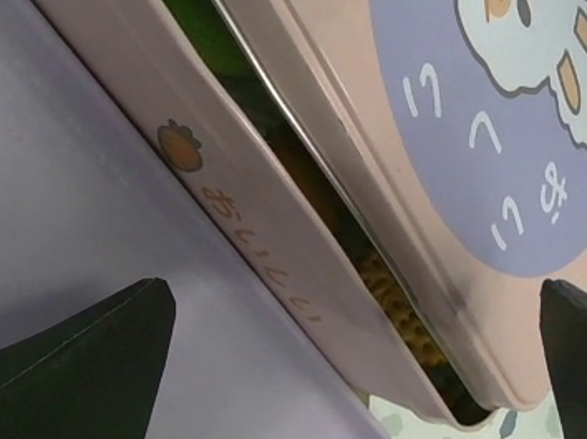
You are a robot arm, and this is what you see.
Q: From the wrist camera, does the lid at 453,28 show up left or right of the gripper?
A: right
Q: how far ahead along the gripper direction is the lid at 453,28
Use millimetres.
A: 52
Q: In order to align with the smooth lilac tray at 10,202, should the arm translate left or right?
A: left
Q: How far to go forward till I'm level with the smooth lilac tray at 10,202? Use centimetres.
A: 1.2
